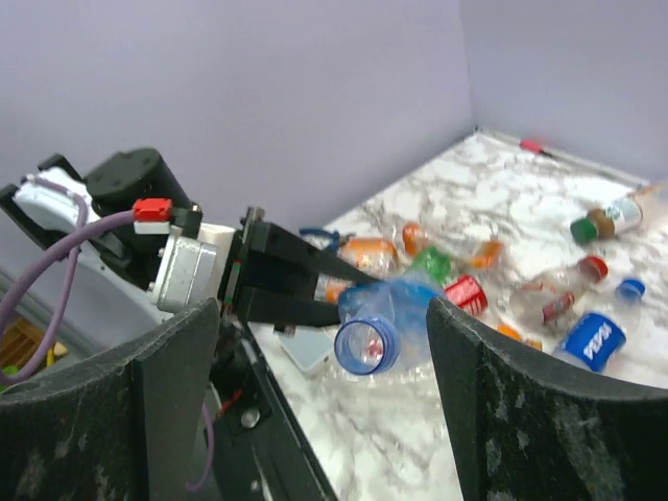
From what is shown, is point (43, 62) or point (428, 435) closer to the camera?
point (428, 435)

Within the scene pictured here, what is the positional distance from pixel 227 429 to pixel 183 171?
18.31 inches

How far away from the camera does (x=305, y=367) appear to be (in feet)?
2.112

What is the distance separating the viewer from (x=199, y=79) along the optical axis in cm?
70.8

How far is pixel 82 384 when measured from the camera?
0.076 m

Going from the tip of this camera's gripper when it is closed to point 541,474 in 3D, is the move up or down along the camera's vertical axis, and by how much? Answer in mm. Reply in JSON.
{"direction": "down", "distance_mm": 17}

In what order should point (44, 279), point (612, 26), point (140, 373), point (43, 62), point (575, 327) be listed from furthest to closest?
point (44, 279) → point (612, 26) → point (43, 62) → point (575, 327) → point (140, 373)

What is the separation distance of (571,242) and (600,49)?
0.328m

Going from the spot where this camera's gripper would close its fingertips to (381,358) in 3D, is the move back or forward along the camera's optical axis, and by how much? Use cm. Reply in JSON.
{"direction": "forward", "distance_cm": 6.3}

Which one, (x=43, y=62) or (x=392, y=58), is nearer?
(x=43, y=62)

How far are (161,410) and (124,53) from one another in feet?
2.310

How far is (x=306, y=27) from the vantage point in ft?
2.469

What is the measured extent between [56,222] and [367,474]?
18.51 inches

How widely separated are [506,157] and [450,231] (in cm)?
24.5

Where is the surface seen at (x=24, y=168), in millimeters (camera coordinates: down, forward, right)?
(-136, 646, -500)

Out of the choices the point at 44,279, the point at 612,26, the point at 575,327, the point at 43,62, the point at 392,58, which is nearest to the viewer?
the point at 575,327

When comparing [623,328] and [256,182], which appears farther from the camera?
[256,182]

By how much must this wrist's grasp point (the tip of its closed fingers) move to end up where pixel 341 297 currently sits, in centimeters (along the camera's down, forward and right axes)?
(1.3, 15.5, 0.9)

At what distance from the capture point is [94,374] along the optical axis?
3.27 inches

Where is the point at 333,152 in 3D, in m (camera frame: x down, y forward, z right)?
(-0.223, 0.906, -0.008)

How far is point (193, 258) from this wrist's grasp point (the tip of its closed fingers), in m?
0.104

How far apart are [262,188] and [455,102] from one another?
0.528 meters

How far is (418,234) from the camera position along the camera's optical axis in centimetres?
71.7

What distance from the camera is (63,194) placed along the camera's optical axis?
0.429 metres

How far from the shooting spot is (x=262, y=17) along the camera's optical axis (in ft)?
2.325

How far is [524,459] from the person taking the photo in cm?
7.0

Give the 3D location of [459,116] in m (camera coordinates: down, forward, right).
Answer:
(-0.348, 1.033, 0.310)
